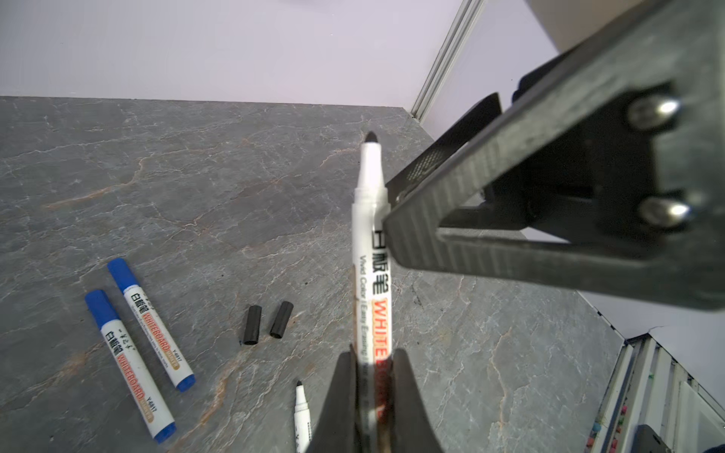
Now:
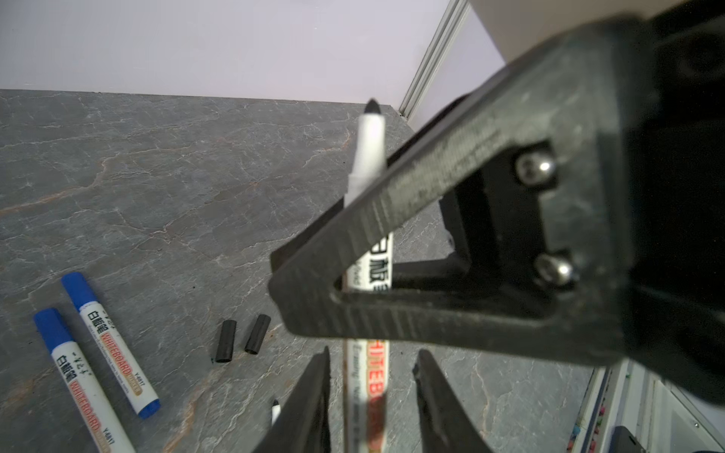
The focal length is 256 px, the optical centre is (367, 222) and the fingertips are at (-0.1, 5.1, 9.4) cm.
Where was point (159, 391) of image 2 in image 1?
[193, 367]
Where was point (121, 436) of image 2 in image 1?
[162, 405]
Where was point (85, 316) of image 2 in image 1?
[128, 297]
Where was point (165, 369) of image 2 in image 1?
[199, 349]
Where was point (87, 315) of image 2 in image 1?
[130, 297]
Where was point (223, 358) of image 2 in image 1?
[250, 340]
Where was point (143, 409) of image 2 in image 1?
[180, 383]
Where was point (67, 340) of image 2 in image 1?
[114, 318]
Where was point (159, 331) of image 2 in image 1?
[192, 314]
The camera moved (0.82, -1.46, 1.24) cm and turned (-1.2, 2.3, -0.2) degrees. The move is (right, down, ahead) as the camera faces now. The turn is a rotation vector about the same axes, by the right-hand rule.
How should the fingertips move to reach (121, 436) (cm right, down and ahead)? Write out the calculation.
Match in image 1: (162, 405)
Lens distortion: small
With the camera's turn undone = (162, 405) rotated by (1.2, -2.3, 0.2) degrees = (147, 402)
Parallax in y = 402 - 436 = -34 px
Pixels from centre = 402 - 222 = 180 px
Depth = (focal length * move down - pixels from centre * move ahead) / parallax = (256 * (-1.46) - 180 * 1.24) / (-34) = (-373.76 - 223.2) / (-34) = -596.96 / (-34) = 17.6 cm
Right of the camera: about -17.0 cm
Down from the camera: about 13.8 cm
Offset = (right, down, depth) - fingertips = (-17.0, 13.8, 17.6) - (-0.1, 5.1, 9.4) = (-16.9, 8.7, 8.2) cm
Between the fingers? no
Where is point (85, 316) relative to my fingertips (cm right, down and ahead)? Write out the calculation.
Match in image 1: (128, 297)
Lens distortion: small
With the camera's turn undone = (128, 297) rotated by (1.2, -2.3, 0.2) degrees = (109, 293)
Parallax in x = 109 - 85 = 24 px
Pixels from centre = 109 - 367 = -258 px
Depth = (focal length * move right - pixels from centre * move ahead) / parallax = (256 * 0.82 - (-258) * 1.24) / 24 = (209.92 - (-319.92)) / 24 = 529.84 / 24 = 22.1 cm
Right of the camera: about -24.5 cm
Down from the camera: about 7.6 cm
Offset = (right, down, depth) - fingertips = (-24.5, 7.6, 22.1) - (-0.1, 5.1, 9.4) = (-24.4, 2.5, 12.7) cm
Between the fingers? no
